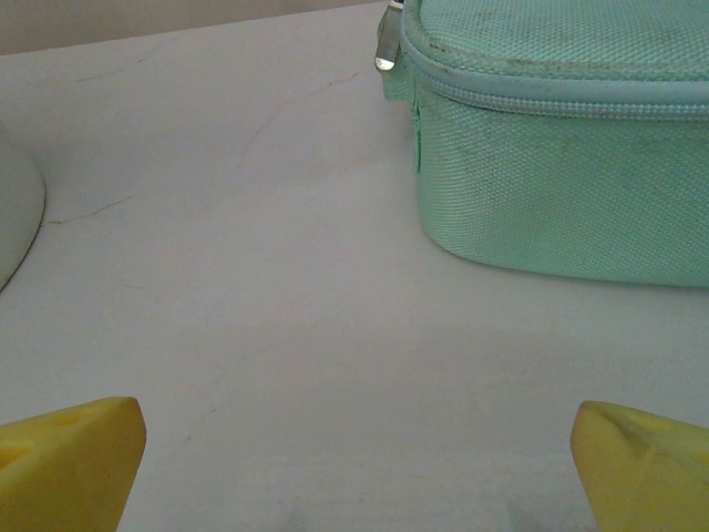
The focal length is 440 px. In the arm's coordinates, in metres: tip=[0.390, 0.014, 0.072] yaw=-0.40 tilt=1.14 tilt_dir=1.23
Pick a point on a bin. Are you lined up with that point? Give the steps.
Bin: pixel (16, 211)
Going straight down, the gripper lands at: (380, 483)
Error right in the image: about -0.185 m
Error up in the image: about 0.129 m
Image right, in the arm's axes = (cos(yaw), sin(yaw)) = (cos(-0.40), sin(-0.40)) = (0.921, -0.389)
Image up, in the arm's axes = (-sin(yaw), cos(yaw)) = (0.389, 0.921)
Move = error right * image right + error up * image up = -0.185 * (0.921, -0.389) + 0.129 * (0.389, 0.921) = (-0.120, 0.191) m
Goal = tip + move = (0.390, 0.014) + (-0.120, 0.191) = (0.270, 0.205) m
Distance to move = sqrt((-0.120)^2 + 0.191^2) = 0.226 m
Lined up (within 0.02 m)? 0.226 >= 0.02, so no
